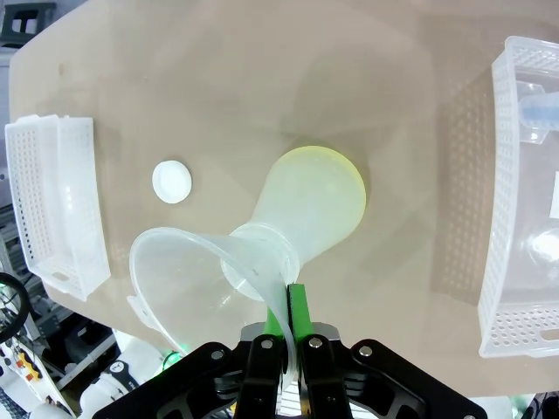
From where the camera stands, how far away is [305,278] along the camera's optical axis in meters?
0.364

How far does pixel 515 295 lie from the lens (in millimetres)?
287

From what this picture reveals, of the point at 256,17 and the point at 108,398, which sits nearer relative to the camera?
the point at 256,17

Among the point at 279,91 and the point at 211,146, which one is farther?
the point at 211,146

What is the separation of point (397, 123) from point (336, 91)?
0.222 feet

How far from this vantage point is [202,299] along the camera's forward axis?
0.167 m

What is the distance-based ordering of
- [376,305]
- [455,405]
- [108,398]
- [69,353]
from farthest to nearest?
[69,353]
[108,398]
[376,305]
[455,405]

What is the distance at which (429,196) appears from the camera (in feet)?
0.965

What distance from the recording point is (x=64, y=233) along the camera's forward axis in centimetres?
51.2

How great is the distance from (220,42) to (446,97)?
24.4 cm

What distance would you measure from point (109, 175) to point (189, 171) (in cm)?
15.2

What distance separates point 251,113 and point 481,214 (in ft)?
0.865

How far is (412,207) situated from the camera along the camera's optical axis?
30.3cm

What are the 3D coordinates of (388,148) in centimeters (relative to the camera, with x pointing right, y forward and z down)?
(10.5, 29.4, -6.3)

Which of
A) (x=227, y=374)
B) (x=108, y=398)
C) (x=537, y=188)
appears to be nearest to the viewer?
(x=227, y=374)

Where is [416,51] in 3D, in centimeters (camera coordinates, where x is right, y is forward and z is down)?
(12.9, 25.6, -15.5)

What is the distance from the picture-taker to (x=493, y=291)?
0.244 metres

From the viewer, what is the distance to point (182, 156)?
14.63 inches

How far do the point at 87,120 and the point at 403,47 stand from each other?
0.426 metres

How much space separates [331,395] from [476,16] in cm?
33.3

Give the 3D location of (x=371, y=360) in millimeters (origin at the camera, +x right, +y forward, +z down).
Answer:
(28, 89, 46)

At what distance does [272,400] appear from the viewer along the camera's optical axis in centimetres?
7.4

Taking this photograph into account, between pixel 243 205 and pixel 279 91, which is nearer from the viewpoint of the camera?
pixel 279 91
